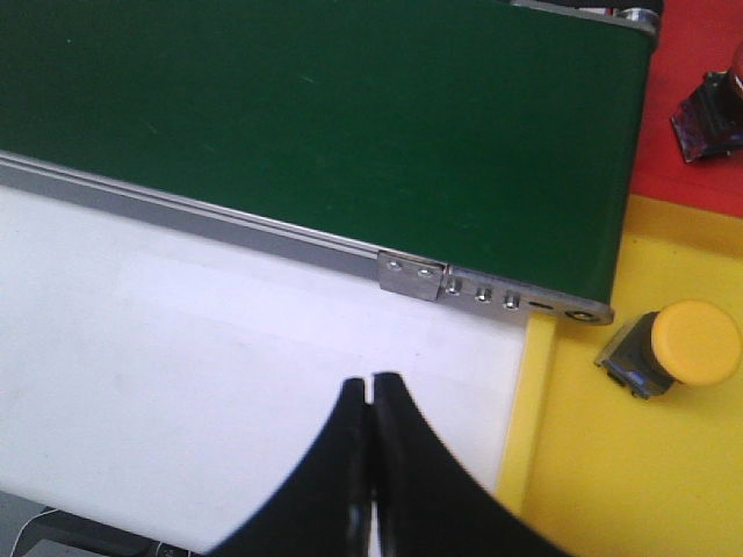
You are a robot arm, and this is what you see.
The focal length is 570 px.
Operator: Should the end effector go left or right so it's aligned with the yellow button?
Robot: I'm going with right.
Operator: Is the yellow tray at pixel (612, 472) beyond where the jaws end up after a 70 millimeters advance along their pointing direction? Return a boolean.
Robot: True
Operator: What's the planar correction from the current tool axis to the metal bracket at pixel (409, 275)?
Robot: It's 17 millimeters right and 37 millimeters down.
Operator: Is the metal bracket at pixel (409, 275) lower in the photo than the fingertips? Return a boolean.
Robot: False.
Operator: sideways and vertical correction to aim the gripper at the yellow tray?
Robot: You'd go 125 millimeters right and 139 millimeters down.
